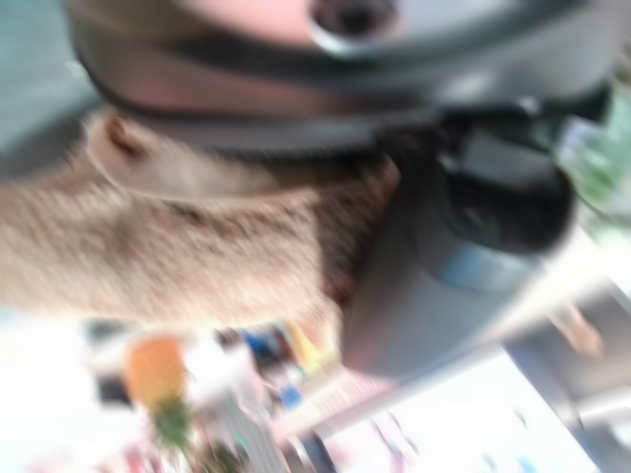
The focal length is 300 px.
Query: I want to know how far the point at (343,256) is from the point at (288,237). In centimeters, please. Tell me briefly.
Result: Straight line: 1.5 cm.
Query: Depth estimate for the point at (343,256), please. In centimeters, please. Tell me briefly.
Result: It's about 7.8 cm away.
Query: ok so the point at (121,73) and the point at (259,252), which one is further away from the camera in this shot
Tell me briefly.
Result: Probably the point at (259,252).
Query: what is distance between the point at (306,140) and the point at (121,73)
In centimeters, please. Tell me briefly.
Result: Roughly 3.3 cm in a straight line.
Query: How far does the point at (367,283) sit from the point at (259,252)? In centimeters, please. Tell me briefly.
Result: Estimated: 2.8 cm.
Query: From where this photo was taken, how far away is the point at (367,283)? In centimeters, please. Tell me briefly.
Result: 7.5 cm, roughly.
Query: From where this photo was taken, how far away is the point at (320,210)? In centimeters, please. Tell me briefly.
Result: 7.3 cm.
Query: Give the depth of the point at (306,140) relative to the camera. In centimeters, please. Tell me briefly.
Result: I'd estimate 6.2 cm.
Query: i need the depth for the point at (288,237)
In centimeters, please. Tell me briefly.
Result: That's 7.3 cm.
